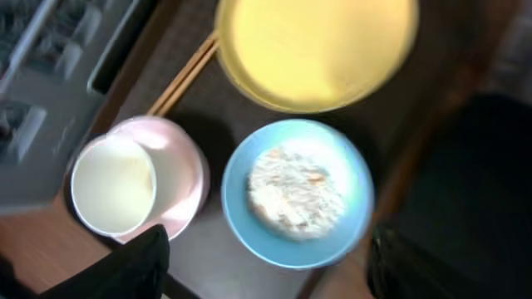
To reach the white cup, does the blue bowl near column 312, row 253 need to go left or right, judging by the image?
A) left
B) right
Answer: A
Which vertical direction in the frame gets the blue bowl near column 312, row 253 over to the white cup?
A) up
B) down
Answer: A
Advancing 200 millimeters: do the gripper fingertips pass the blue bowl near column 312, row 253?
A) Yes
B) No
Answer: A
